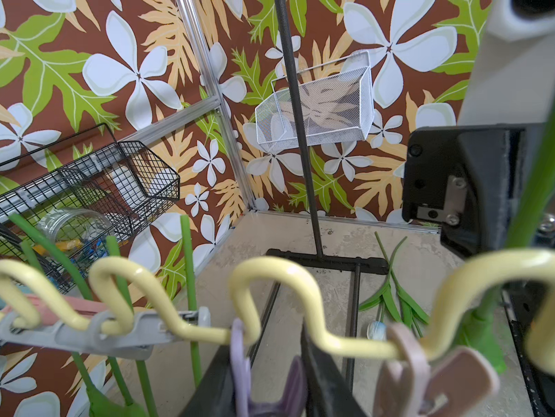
> how far away is the lilac clothespin seen at (241, 361) from the camera in this shot
(in centimeters)
7.4
> Please determine how far apart point (215, 70) and the lilac clothespin seen at (241, 361) are. (in centimeters)
78.9
> Can you tell how far point (234, 70) is from the camera, in centimeters?
67.7
> Is point (69, 150) out past 98 centimeters from the camera?
Nope.
> Tell me how far into the scene point (13, 95) sits, measured from the camera. (in centimeters)
36.1
